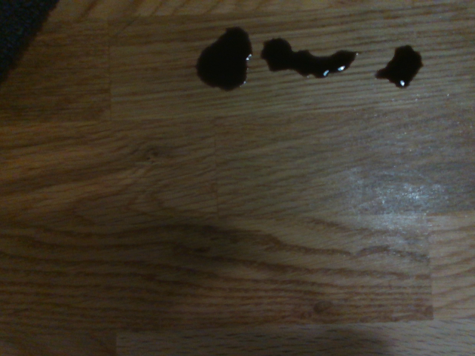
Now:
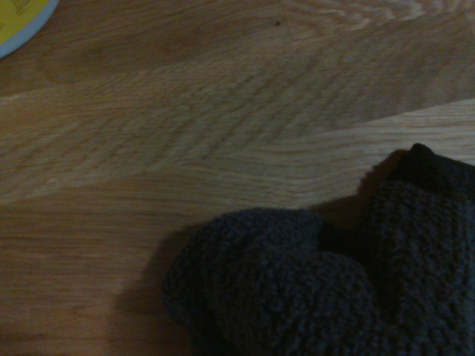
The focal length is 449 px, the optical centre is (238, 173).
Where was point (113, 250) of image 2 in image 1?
out of view
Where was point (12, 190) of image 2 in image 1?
out of view
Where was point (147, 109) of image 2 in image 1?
out of view
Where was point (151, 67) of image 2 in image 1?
out of view
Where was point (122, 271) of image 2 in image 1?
out of view
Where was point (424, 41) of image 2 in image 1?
out of view
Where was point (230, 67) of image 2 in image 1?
out of view
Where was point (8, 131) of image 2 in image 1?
out of view
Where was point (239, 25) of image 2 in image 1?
out of view
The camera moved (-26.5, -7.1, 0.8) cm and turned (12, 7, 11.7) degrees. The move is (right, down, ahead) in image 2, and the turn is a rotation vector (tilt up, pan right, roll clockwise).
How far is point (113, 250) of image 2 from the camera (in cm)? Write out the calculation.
Match in image 1: out of view, so can't triangulate
Depth by eye ≈ 20.0 cm
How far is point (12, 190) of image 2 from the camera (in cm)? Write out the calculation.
Match in image 1: out of view, so can't triangulate
Depth by eye ≈ 20.2 cm
